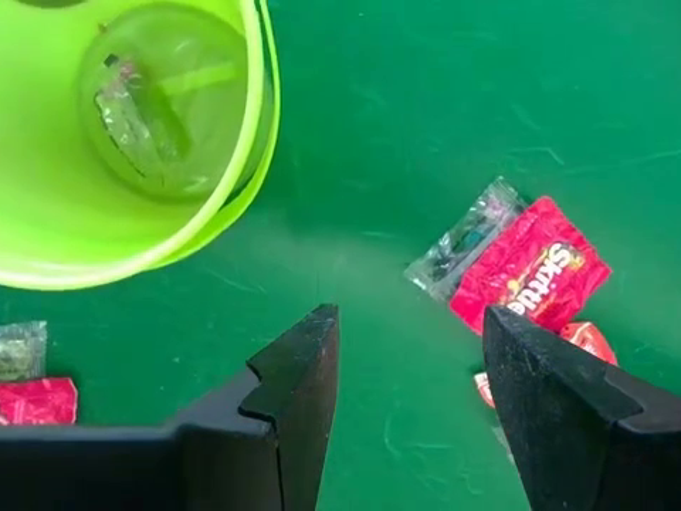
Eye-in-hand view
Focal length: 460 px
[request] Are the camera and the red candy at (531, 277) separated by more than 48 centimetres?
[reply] no
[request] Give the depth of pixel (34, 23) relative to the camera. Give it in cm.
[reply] 22.2
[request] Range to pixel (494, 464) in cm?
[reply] 29.3
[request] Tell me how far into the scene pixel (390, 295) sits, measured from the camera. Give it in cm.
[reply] 27.6
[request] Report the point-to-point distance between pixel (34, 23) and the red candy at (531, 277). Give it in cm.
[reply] 27.9
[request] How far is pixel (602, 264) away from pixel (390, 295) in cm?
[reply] 12.9
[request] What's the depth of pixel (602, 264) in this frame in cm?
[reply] 26.4
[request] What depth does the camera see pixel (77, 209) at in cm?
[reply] 22.3
